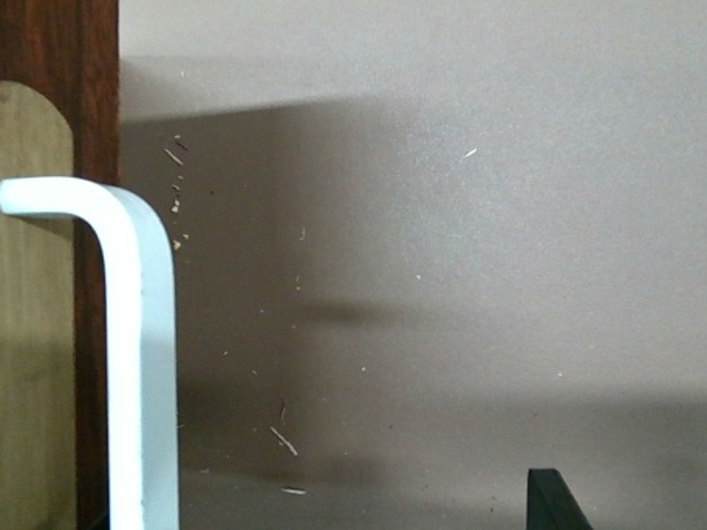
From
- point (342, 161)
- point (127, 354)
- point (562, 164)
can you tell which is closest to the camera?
point (127, 354)

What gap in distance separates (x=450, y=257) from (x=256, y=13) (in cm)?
14.3

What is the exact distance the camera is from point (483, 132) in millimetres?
244

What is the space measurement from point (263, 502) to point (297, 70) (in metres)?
0.20

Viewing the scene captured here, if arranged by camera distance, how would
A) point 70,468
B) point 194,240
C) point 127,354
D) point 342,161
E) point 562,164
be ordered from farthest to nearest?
point 194,240 → point 342,161 → point 562,164 → point 70,468 → point 127,354

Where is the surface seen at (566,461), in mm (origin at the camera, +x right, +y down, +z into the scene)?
(85, 78, 234)

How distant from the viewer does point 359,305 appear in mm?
260

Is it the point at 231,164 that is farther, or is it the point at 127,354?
the point at 231,164

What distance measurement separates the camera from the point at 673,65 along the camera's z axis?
0.724 ft

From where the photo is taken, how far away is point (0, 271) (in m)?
0.13

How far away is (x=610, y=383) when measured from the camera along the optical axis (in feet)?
0.75

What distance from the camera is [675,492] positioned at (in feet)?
0.72

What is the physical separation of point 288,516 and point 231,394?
2.38 inches

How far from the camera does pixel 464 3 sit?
0.25m

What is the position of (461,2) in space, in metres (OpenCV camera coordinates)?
(0.045, -0.110, 0.246)

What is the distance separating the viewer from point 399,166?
25.5cm

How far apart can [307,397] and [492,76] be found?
159mm

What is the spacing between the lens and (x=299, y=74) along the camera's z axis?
0.27m

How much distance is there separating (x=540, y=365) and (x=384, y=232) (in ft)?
0.28

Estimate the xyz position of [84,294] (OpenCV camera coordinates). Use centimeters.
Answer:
(-6.8, 0.7, 15.7)

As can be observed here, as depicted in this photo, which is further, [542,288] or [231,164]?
[231,164]

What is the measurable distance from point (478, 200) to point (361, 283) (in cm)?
6.1

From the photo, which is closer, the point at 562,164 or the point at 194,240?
the point at 562,164
